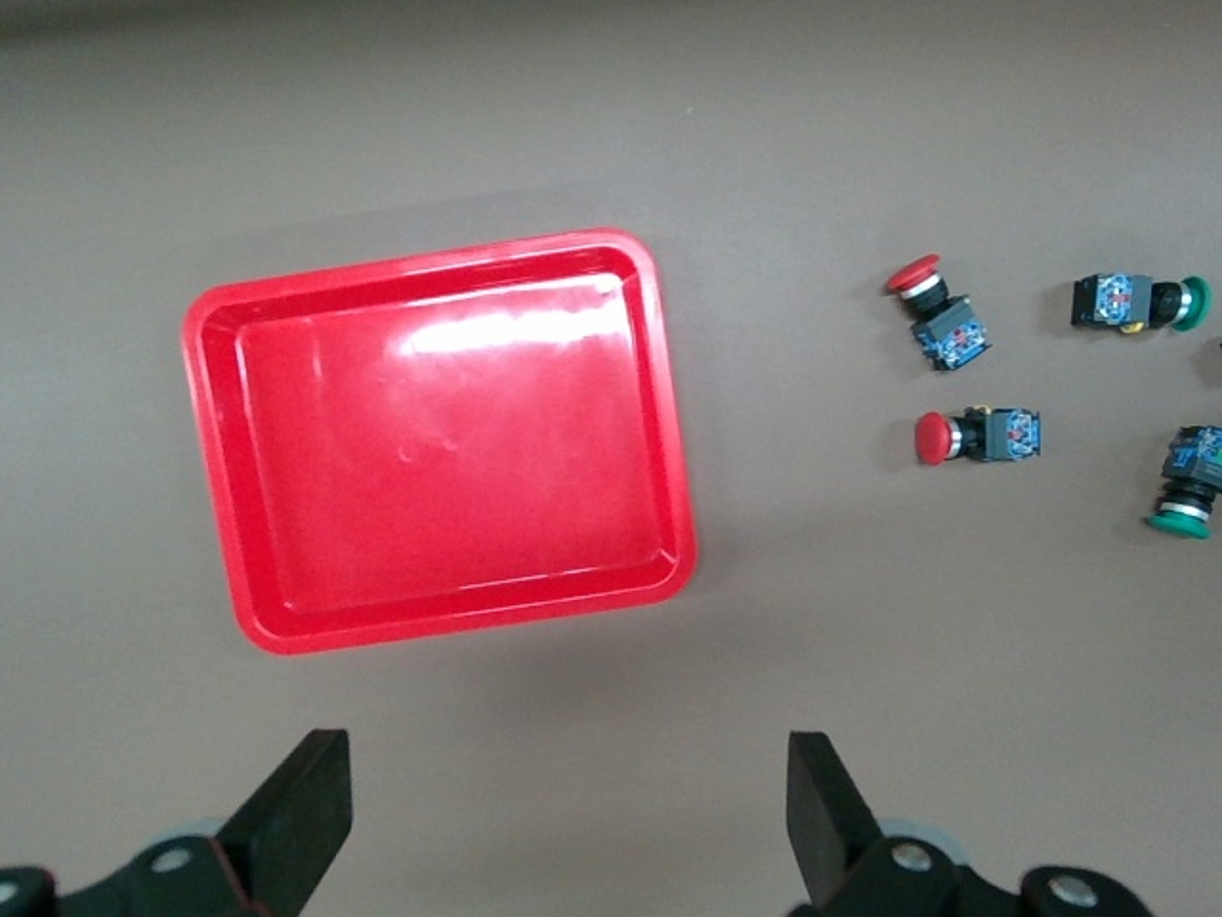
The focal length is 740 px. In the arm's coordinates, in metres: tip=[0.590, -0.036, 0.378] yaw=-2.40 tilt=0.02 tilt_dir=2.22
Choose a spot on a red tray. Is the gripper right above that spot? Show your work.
Red tray: pixel (443, 449)
Going straight down, the gripper lands at: (604, 495)
Gap right in the picture ≈ -0.117 m
Gap up in the picture ≈ 0.037 m
Picture right, in the arm's axes = (cos(yaw), sin(yaw)) = (cos(-2.40), sin(-2.40)) = (-0.737, -0.675)
Picture up, in the arm's axes = (-sin(yaw), cos(yaw)) = (0.675, -0.737)
Move = gap right × picture right + gap up × picture up = -0.117 × (-0.737, -0.675) + 0.037 × (0.675, -0.737) = (0.111, 0.052) m
New position = tip + move = (0.590, -0.036) + (0.111, 0.052) = (0.701, 0.016) m
Length of the move = √(0.111² + 0.052²) = 0.123 m
Lined up (within 0.02 m)? 0.123 ≥ 0.02, so no
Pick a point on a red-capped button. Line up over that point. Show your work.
Red-capped button: pixel (936, 434)
Going straight down, the gripper lands at: (604, 495)
Gap right in the picture ≈ 0.235 m
Gap up in the picture ≈ 0.040 m
Picture right, in the arm's axes = (cos(yaw), sin(yaw)) = (cos(-2.40), sin(-2.40)) = (-0.737, -0.675)
Picture up, in the arm's axes = (-sin(yaw), cos(yaw)) = (0.675, -0.737)
Move = gap right × picture right + gap up × picture up = 0.235 × (-0.737, -0.675) + 0.040 × (0.675, -0.737) = (-0.146, -0.188) m
New position = tip + move = (0.590, -0.036) + (-0.146, -0.188) = (0.444, -0.224) m
Length of the move = √((-0.146)² + (-0.188)²) = 0.238 m
Already lined up (within 0.02 m)? 0.238 ≥ 0.02, so no
